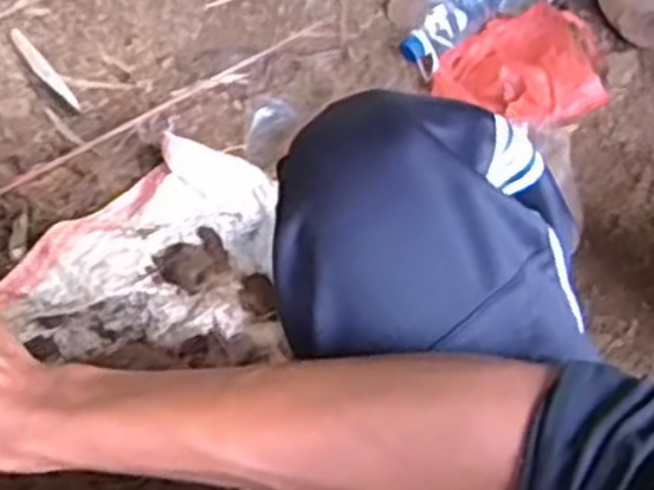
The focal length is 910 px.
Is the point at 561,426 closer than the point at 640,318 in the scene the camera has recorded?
Yes

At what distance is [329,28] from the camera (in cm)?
129.0

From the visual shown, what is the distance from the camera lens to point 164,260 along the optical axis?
1.050 meters

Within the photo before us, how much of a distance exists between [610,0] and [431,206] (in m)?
0.872

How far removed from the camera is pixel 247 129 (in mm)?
1176

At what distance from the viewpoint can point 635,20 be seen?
1143 millimetres

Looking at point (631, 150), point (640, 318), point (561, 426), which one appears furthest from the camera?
point (631, 150)

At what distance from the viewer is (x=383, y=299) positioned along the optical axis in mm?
451

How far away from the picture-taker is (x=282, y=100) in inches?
47.55

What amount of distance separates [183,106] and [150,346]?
371 millimetres

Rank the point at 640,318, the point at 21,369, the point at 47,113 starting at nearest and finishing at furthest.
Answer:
1. the point at 21,369
2. the point at 640,318
3. the point at 47,113

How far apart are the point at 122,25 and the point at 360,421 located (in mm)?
1058

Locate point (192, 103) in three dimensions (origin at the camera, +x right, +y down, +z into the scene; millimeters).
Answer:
(-169, -186, 1215)

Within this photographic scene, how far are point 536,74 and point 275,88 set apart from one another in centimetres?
35.0

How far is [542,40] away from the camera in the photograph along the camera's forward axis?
1190 millimetres

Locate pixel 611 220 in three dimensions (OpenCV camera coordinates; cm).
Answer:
(34.0, -2.9, 105.2)

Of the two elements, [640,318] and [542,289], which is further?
[640,318]

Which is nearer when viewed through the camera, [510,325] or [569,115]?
[510,325]

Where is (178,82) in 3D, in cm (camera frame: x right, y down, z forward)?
(-19.4, -22.1, 126.0)

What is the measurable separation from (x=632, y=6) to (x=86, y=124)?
2.359 feet

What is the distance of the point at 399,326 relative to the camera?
44.9cm

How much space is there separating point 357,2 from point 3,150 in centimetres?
51.9

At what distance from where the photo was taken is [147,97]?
48.79 inches
